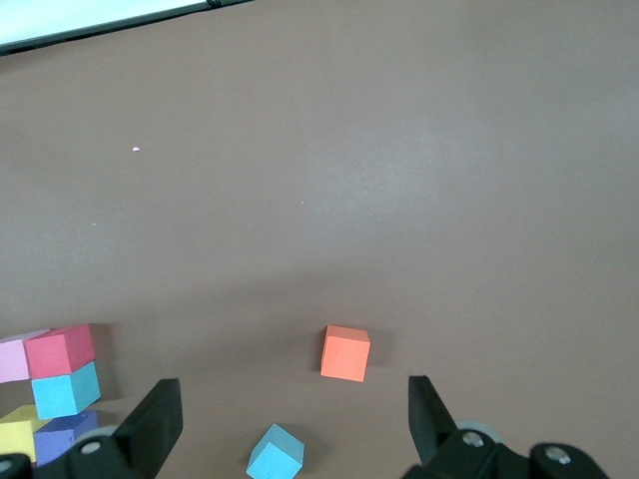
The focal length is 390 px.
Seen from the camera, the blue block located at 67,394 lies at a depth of 0.558 meters.
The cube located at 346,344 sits 0.551 meters from the camera.
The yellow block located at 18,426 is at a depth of 0.571 meters.
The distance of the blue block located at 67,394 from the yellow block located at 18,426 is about 0.097 meters.
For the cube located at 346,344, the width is 0.063 meters.
